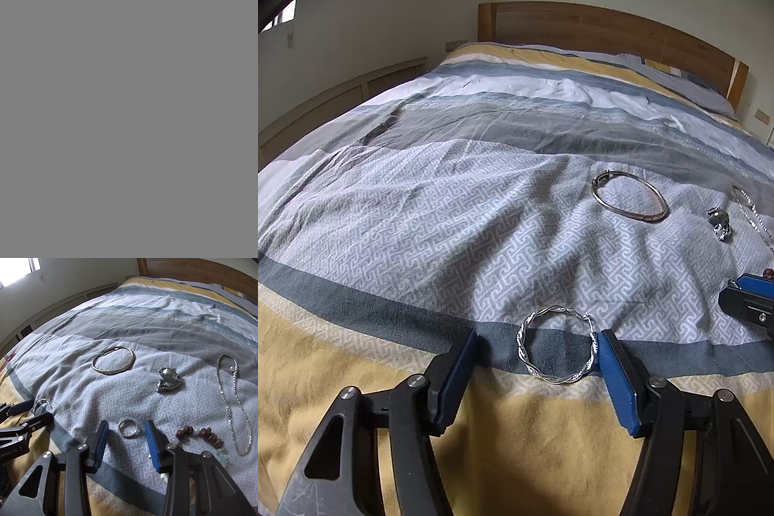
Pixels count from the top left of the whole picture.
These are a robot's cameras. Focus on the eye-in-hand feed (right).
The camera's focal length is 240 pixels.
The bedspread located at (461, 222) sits 148 mm from the camera.
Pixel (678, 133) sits 345 mm from the camera.
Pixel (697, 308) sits 115 mm from the camera.
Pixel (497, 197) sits 164 mm from the camera.
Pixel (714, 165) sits 266 mm from the camera.
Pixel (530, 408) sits 84 mm from the camera.
